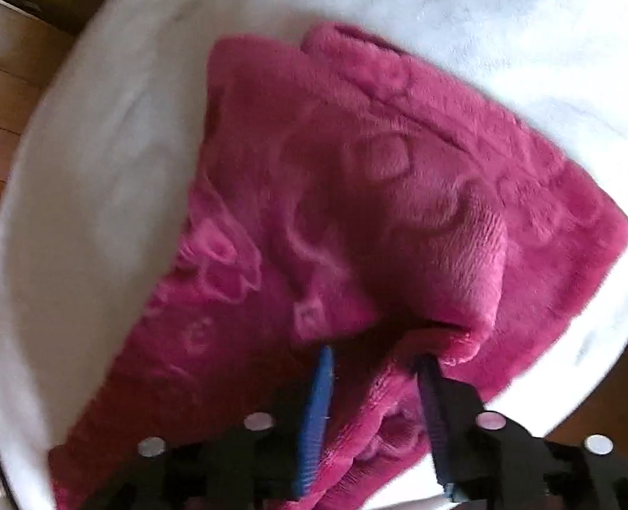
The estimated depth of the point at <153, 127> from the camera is 34cm.
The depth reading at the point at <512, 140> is 13cm.
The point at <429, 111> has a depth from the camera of 13cm.
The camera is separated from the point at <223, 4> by 24cm.
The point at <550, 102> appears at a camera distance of 12cm.
